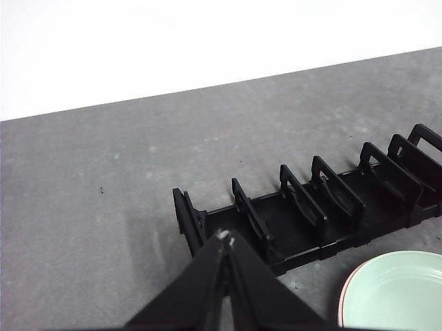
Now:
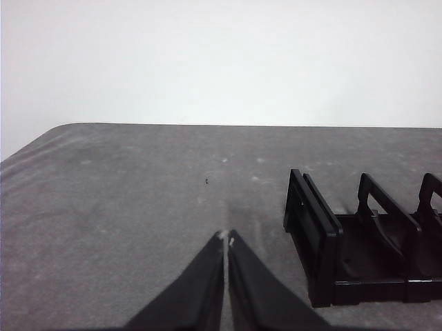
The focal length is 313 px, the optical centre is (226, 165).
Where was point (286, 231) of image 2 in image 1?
[180, 232]
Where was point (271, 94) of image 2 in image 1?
[151, 63]
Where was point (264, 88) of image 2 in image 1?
[142, 58]
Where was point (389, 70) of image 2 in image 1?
[260, 23]
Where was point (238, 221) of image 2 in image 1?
[138, 233]
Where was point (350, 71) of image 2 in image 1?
[224, 29]
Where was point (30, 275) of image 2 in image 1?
out of view
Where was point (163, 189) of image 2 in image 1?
[58, 212]
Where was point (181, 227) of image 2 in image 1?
[85, 256]
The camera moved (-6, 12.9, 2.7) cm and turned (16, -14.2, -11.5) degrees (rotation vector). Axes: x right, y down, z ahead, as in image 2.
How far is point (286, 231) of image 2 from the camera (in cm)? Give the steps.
In image 1: (180, 232)
Lens distortion: small
Without the rotation = (180, 232) rotated by (-16, 14.2, 11.5) degrees = (234, 326)
Disparity in y = 326 − 231 = 95 px
Pixels from centre = 326 − 165 = 161 px
Depth = (focal length × move down − pixels from centre × move ahead) ÷ disparity = (313 × 12.9 − 161 × 2.7) ÷ 95 = (4037.7 − 434.7) ÷ 95 = 3603 ÷ 95 = 37.9 cm
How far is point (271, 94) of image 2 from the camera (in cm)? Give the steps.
In image 1: (151, 63)
Lens distortion: small
Without the rotation = (151, 63) rotated by (-16, 14.2, 11.5) degrees = (243, 150)
Disparity in y = 150 − 94 = 56 px
Pixels from centre = 150 − 165 = -15 px
Depth = (focal length × move down − pixels from centre × move ahead) ÷ disparity = (313 × 12.9 − (-15) × 2.7) ÷ 56 = (4037.7 − (-40.5)) ÷ 56 = 4078.2 ÷ 56 = 72.8 cm
